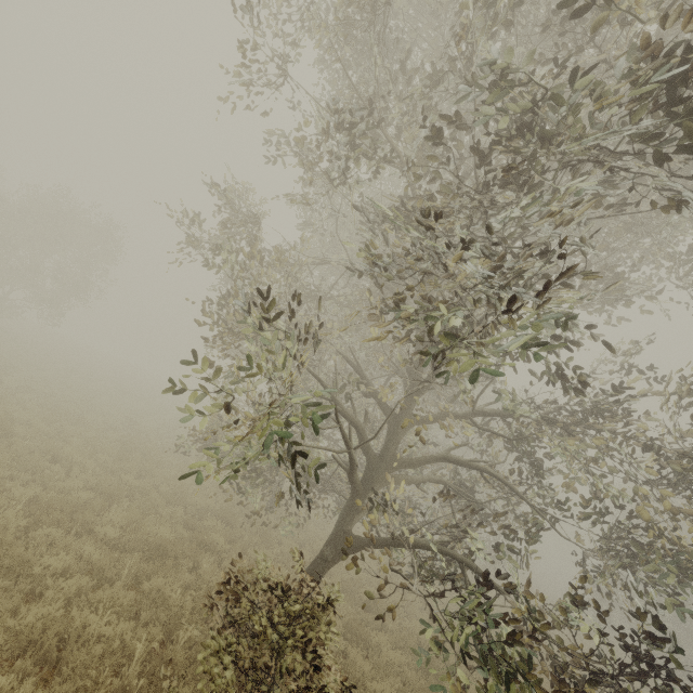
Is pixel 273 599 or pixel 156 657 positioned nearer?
pixel 273 599

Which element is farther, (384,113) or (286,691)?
(384,113)

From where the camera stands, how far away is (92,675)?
184 inches

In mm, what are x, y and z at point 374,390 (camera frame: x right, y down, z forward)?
(697, 1107, 8750)

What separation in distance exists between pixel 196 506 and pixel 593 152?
1355 centimetres

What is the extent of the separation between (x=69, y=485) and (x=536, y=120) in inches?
475

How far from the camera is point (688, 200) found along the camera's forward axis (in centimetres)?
304

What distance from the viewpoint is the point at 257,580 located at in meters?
4.89

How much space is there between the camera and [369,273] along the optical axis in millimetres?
5676

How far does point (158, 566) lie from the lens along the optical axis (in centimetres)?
727

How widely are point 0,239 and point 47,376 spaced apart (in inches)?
423

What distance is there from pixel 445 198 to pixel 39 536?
27.9ft

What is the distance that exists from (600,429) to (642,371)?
5.61 feet

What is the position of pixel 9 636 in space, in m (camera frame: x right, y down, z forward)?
(-4.34, 3.73, 4.46)

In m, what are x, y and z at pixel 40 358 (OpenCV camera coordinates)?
(-19.42, 0.79, 22.00)

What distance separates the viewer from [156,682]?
4.90 meters

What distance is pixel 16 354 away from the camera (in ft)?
69.1

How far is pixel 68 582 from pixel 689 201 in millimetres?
9368

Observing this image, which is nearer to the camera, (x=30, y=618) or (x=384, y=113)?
(x=30, y=618)

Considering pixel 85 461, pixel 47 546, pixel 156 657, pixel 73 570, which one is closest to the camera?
pixel 156 657

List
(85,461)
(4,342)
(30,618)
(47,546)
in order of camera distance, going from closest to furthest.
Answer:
(30,618) → (47,546) → (85,461) → (4,342)

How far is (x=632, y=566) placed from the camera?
21.5 ft
